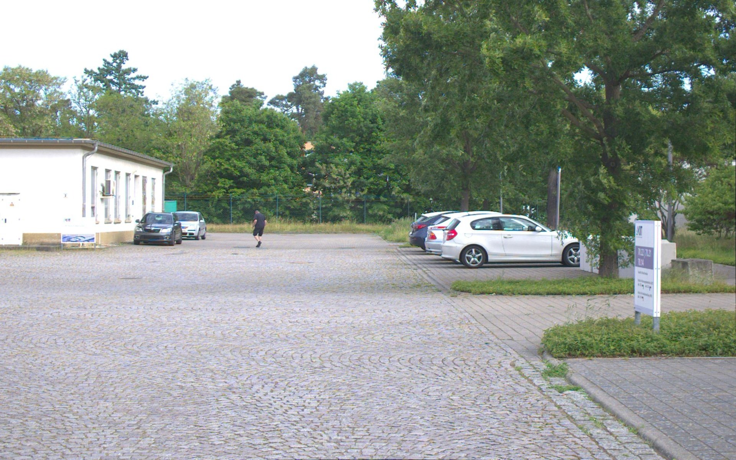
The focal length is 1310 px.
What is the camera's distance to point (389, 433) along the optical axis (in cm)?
899

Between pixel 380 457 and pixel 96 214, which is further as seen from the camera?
pixel 96 214

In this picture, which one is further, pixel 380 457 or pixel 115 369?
pixel 115 369

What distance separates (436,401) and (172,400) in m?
2.12

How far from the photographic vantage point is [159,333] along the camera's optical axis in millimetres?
16168

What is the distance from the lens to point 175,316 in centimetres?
1860

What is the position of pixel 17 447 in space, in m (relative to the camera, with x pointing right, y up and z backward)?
(-2.24, -1.42, -8.47)

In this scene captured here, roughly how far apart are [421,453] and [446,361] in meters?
4.72

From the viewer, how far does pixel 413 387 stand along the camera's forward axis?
1119 centimetres

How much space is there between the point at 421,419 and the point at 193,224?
58.5 m

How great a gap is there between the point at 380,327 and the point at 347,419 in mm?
7396

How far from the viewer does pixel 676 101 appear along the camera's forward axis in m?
22.8

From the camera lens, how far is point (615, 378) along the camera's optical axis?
11.6m

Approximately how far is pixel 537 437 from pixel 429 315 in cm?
997

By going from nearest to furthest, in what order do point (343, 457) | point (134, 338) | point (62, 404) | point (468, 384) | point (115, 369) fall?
point (343, 457) → point (62, 404) → point (468, 384) → point (115, 369) → point (134, 338)

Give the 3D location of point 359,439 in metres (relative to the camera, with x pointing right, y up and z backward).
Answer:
(-0.04, -1.41, -8.72)

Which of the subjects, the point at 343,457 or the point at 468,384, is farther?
the point at 468,384

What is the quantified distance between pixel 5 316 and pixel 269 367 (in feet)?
23.2

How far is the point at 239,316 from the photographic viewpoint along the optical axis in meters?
18.6

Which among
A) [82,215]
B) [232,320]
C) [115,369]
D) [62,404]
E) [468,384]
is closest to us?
[62,404]

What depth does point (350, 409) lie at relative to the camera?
10031 millimetres

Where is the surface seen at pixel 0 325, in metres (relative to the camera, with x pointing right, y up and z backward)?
(-4.80, -1.30, -17.26)

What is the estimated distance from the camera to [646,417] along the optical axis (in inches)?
372
